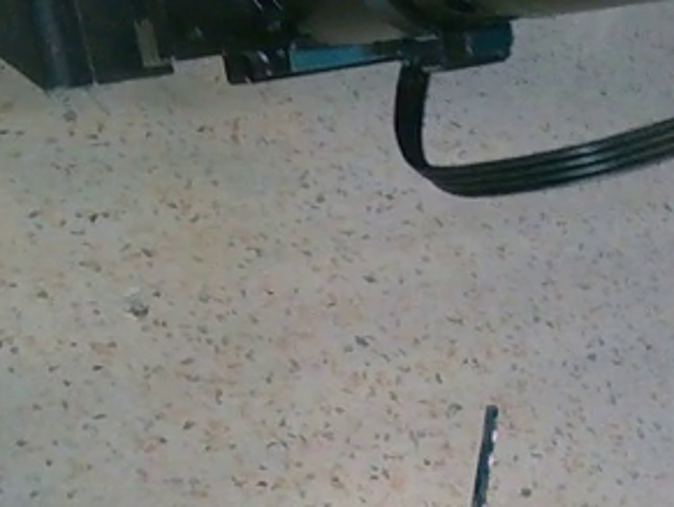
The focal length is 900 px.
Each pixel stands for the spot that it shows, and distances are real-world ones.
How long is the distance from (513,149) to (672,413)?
13.1cm

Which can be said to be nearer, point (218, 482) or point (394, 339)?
point (218, 482)

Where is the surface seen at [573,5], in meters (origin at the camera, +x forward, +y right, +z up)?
(0.152, 0.040, 0.041)

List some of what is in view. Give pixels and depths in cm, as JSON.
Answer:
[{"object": "speckled bench", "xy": [47, 408], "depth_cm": 24.8}]

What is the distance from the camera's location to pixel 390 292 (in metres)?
0.317

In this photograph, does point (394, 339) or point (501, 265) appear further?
point (501, 265)

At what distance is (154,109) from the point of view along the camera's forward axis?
32.3 cm

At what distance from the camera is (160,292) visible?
282 millimetres

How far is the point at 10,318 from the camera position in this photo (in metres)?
0.260

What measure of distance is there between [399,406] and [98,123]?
0.134m

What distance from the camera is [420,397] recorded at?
0.973 ft

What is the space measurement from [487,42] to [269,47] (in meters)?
0.048

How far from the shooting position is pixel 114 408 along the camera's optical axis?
0.255m

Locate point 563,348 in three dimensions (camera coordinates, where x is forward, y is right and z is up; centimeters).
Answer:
(33.5, 8.7, -3.6)

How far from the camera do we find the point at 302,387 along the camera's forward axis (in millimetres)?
281

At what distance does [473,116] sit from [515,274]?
3.13 inches

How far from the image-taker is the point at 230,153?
32.5cm

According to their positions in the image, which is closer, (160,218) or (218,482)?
(218,482)
